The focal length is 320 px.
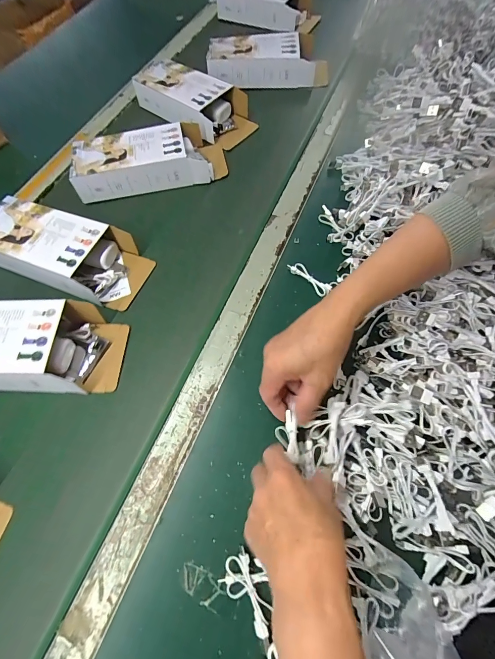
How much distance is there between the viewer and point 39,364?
36.7 cm

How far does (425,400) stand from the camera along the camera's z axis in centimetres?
32.5

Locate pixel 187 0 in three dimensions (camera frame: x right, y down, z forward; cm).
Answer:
(-18.3, -100.8, 97.1)

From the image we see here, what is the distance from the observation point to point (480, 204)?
27.9cm

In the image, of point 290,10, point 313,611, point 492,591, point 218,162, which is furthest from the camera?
point 290,10

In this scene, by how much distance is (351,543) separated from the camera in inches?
11.90

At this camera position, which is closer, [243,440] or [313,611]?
[313,611]

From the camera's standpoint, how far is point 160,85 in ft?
1.998

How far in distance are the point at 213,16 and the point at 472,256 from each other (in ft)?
2.928

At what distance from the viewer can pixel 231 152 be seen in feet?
1.876

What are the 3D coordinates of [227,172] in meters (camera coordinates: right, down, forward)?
(-0.035, -0.275, 0.555)

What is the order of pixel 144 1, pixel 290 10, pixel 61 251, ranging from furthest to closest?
pixel 144 1, pixel 290 10, pixel 61 251

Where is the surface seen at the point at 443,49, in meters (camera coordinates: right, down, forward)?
(0.312, -0.446, 0.504)

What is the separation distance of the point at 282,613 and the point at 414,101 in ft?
1.868

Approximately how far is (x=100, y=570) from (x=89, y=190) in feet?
1.734

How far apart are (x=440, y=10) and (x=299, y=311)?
634 mm

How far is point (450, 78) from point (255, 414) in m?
0.523

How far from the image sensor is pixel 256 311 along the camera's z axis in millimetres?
432

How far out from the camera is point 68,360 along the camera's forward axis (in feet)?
1.348

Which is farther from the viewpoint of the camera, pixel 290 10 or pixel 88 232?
pixel 290 10

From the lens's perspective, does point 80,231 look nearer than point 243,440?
No

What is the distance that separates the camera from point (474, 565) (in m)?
0.282

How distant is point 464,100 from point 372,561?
54.6 centimetres
